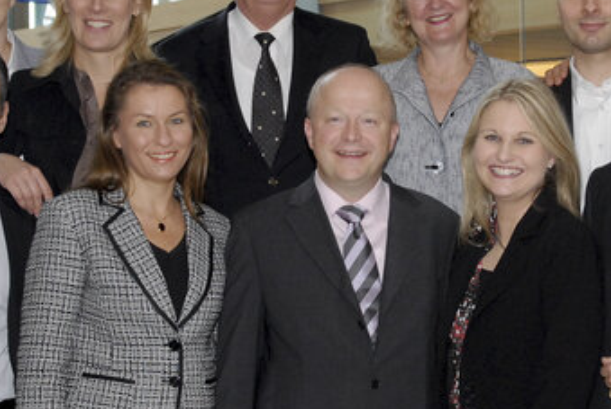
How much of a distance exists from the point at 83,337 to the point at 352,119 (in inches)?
30.6

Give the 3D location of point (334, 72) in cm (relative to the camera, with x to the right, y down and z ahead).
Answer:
(7, -30, 288)

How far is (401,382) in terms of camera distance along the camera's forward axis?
2703mm

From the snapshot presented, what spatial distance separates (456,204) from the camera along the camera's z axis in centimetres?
341

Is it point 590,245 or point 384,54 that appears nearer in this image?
point 590,245

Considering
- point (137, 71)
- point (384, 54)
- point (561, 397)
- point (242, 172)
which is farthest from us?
point (384, 54)

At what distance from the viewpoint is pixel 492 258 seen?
107 inches

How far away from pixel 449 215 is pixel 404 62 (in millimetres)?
896

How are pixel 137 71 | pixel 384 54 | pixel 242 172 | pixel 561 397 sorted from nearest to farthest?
pixel 561 397
pixel 137 71
pixel 242 172
pixel 384 54

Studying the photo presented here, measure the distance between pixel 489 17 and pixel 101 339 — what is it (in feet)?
5.22

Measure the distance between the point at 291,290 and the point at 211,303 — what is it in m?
0.22

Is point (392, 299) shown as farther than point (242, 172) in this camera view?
No

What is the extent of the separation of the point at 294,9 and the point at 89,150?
89cm

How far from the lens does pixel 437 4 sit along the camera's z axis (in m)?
3.55

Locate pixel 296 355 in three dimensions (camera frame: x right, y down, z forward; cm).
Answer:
(-2, 34, 273)

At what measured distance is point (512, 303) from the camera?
2577 millimetres

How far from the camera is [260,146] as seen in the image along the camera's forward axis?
11.8ft

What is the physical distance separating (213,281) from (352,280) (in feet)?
1.12

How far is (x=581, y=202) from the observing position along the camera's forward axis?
2948 millimetres

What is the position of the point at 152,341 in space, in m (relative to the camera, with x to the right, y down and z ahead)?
(-0.34, 0.31, 2.79)

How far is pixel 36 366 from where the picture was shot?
2726 mm

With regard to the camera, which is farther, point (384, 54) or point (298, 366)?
point (384, 54)

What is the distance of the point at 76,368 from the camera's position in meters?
2.79
